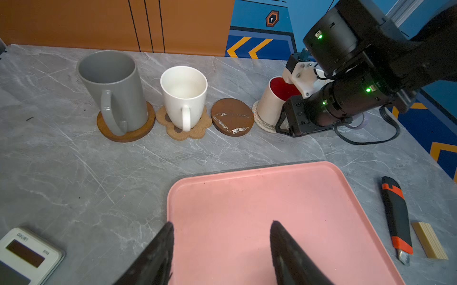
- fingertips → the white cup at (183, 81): 287 mm
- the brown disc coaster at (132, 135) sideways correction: 177 mm to the left
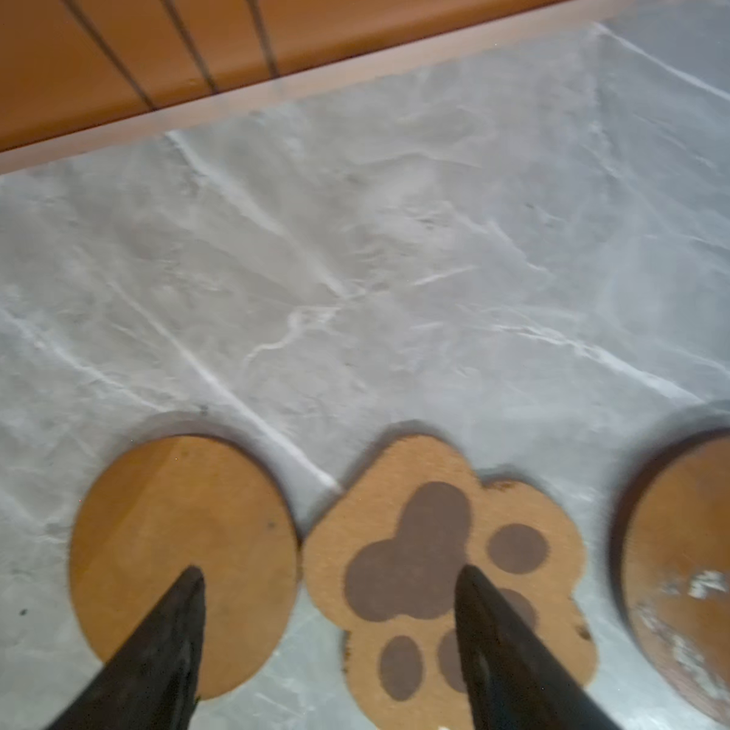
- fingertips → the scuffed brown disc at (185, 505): 117 mm
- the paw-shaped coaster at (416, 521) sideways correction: 39 mm to the right
